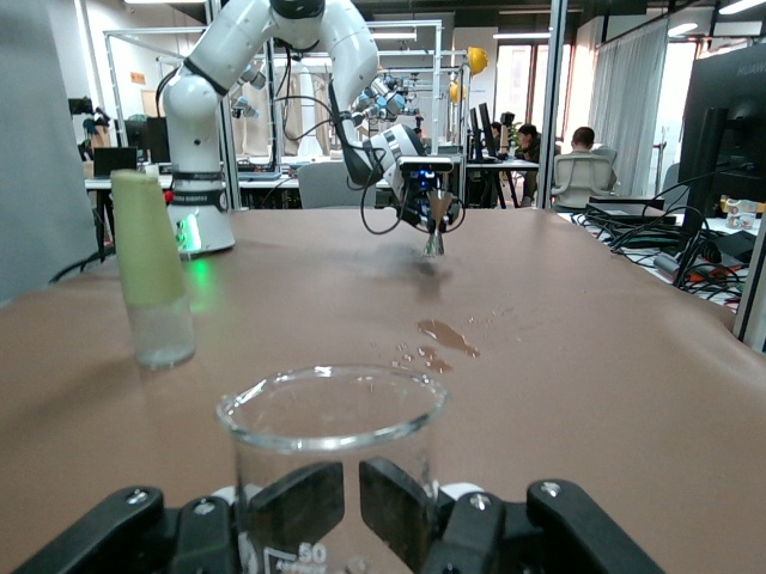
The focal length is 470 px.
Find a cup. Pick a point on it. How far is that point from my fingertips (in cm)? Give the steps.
Where the fingertips would meet: pixel (355, 457), depth ≈ 16.4 cm
Cup: pixel (339, 489), depth ≈ 10.5 cm
Forward = object depth − fingertip depth = 10.5 − 16.4 = -5.9 cm
Right of the fingertips ≈ 0.0 cm
Down from the fingertips ≈ -1.4 cm
Distance = √(forward² + right² + down²) = √((-5.9)² + 0.0² + (-1.4)²) = 6.1 cm
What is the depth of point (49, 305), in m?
0.79
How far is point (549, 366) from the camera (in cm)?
57.8
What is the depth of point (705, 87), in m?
1.13
